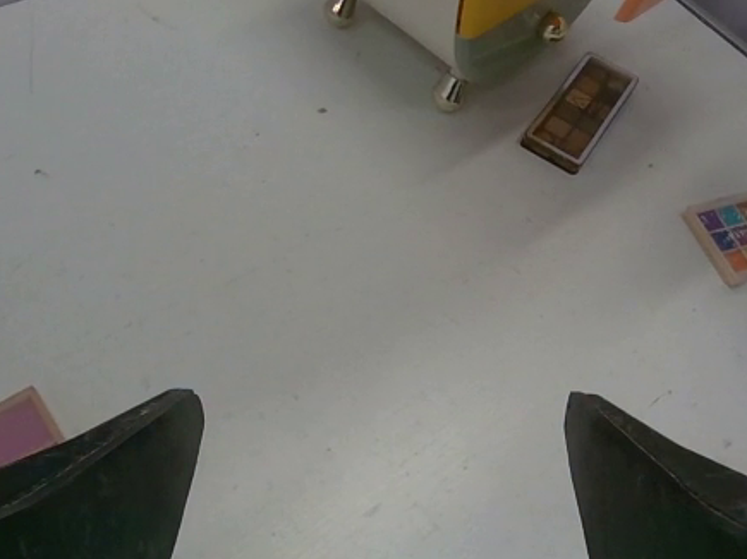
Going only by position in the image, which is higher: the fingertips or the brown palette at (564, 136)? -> In the image, the brown palette at (564, 136) appears higher than the fingertips.
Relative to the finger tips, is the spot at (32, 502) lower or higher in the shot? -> In the shot, the spot at (32, 502) appears lower than the finger tips.
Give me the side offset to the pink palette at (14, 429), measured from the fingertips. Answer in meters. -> Around 0.213 m to the left.
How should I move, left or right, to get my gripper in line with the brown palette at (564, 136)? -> Going by the photo, right.
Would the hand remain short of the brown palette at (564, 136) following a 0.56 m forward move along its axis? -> No.
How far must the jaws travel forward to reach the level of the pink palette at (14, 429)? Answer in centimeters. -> Approximately 11.1 cm.
